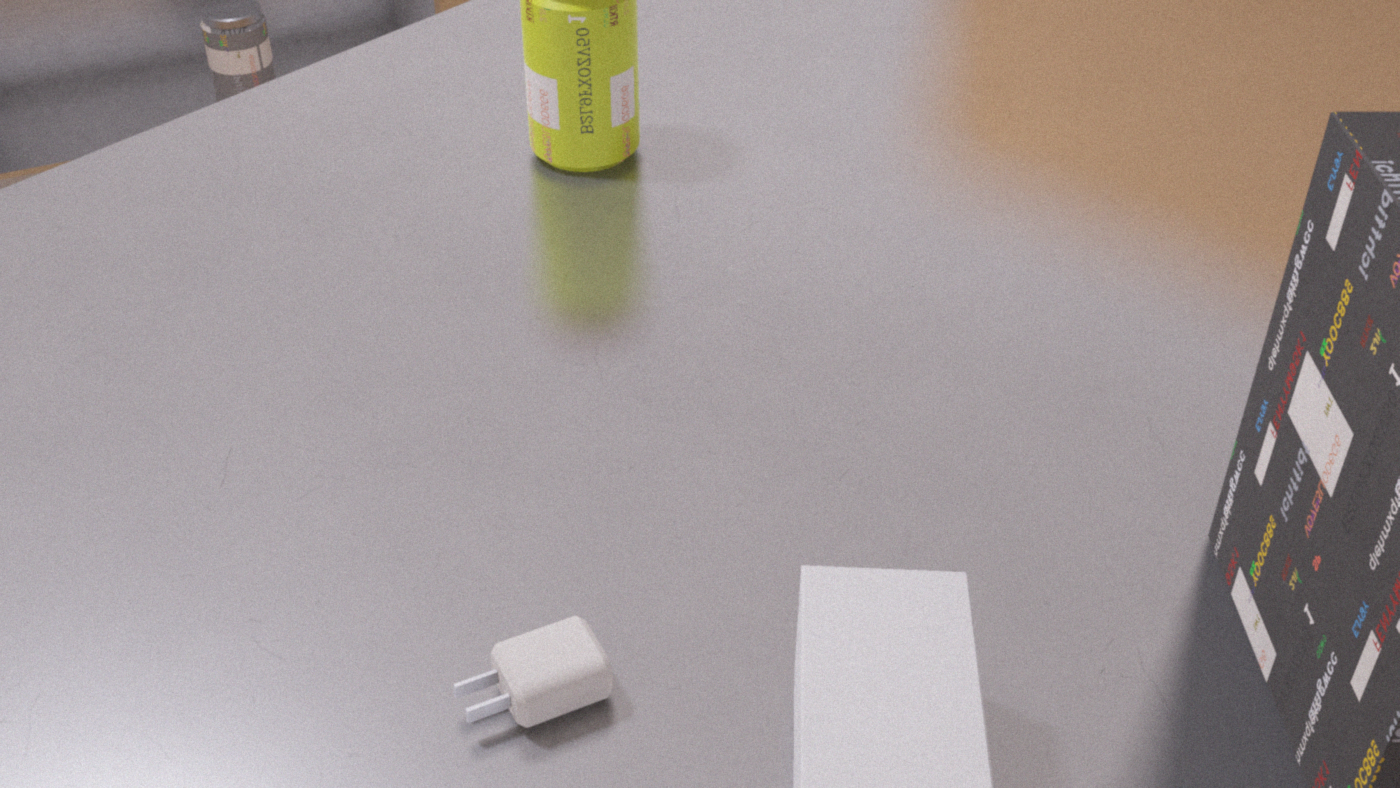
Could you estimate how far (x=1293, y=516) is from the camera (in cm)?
54.5

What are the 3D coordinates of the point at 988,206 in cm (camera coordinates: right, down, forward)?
(16.0, -10.4, 84.3)

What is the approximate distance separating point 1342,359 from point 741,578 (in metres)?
0.240

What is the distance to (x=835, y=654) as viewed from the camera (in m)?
0.503

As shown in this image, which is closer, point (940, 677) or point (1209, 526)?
point (940, 677)

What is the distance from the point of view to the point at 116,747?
0.544 m

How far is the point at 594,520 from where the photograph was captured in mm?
639

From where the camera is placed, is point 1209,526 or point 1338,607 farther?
point 1209,526

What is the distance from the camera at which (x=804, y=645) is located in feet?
1.660

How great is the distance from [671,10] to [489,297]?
0.361 metres

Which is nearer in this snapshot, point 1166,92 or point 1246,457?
point 1246,457

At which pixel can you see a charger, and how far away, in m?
[543,674], 0.544 m

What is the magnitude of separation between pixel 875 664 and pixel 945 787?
52 millimetres

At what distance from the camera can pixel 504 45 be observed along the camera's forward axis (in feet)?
3.285

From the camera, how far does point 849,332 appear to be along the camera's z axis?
2.453ft

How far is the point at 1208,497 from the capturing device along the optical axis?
653 mm

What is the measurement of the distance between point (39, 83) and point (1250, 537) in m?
2.095

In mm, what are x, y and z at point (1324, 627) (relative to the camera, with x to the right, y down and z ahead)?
(213, 80, 519)
